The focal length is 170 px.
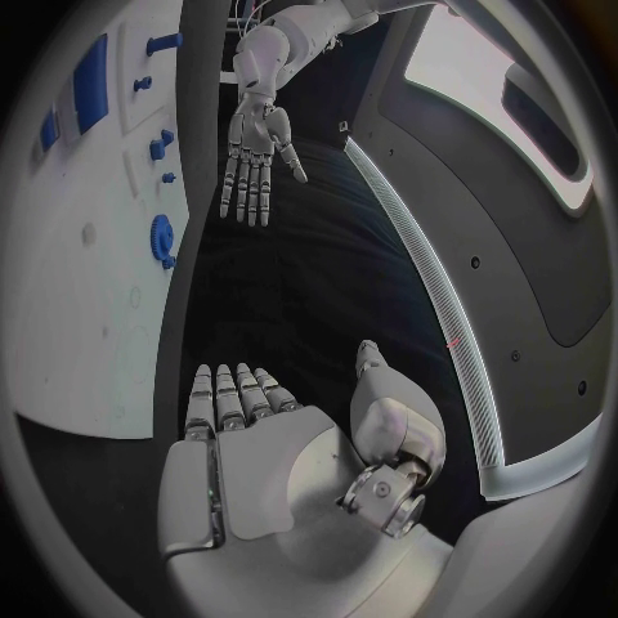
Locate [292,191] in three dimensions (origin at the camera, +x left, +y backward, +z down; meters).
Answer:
(0.098, -1.337, -0.795)

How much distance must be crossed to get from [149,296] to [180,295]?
15.5 cm

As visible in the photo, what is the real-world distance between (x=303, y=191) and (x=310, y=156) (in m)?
0.98

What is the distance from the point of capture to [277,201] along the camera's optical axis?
118.5cm

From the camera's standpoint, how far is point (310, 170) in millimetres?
1712

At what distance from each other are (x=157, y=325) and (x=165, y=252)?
0.324 feet

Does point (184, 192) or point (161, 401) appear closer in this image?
point (161, 401)

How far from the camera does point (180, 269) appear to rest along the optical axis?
1.118 feet

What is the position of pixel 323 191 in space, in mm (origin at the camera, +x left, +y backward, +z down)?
(-189, -1552, -925)

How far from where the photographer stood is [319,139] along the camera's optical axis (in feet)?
8.12

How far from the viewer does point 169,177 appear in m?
0.19

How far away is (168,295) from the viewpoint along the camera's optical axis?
27.6 cm

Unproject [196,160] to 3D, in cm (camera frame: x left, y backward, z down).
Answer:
(28.9, -34.4, -31.7)

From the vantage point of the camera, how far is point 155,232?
19.4 cm

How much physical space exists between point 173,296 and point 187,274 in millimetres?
106

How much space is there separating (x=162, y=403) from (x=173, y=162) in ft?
1.15

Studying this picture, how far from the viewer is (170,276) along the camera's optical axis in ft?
0.92

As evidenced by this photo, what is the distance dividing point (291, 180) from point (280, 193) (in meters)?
0.28

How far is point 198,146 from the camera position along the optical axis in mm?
337
